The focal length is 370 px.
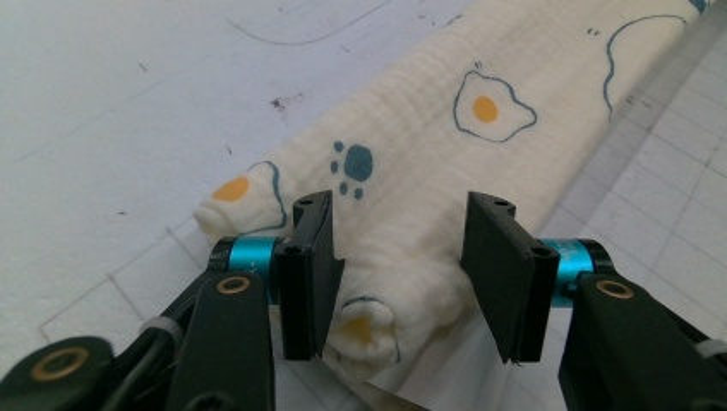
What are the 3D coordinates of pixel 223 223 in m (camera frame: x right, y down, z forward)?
(-0.033, 0.004, 0.087)

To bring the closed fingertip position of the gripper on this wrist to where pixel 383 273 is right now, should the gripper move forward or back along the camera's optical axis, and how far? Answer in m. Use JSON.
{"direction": "back", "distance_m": 0.023}

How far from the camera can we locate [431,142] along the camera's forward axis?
0.116m

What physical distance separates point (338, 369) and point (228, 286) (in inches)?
1.39

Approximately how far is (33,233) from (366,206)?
10.1 centimetres

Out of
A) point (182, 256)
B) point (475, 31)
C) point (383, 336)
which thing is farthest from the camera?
point (475, 31)

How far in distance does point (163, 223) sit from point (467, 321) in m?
0.094

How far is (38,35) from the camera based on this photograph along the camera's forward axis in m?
0.152

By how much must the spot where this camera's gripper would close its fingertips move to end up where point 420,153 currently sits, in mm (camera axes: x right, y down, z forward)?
(7, -22, 1)

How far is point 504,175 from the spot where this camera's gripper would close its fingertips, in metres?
0.039

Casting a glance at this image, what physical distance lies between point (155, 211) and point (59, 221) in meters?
0.028

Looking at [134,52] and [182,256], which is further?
[134,52]

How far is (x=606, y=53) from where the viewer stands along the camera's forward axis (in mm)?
164

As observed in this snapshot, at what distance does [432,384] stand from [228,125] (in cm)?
10.9

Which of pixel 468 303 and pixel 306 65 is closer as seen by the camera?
pixel 468 303

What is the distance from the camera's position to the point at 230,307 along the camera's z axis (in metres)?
0.061

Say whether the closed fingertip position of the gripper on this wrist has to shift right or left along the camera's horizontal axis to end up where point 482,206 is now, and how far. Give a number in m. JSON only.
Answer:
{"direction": "right", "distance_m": 0.018}

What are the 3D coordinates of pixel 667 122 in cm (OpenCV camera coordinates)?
(13.4, -3.6, 16.1)

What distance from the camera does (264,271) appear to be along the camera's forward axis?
7.4 cm

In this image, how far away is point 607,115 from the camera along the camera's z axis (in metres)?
0.150

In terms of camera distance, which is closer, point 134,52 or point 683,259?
point 683,259

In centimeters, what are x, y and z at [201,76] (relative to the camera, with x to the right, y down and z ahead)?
(-6.4, -5.1, 14.8)

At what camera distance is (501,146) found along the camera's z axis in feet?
0.410

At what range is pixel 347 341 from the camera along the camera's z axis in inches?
3.21

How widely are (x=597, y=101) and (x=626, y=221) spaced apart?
2.01 inches

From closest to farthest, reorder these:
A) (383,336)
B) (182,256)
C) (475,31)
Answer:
(383,336), (182,256), (475,31)

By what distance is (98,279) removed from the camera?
106mm
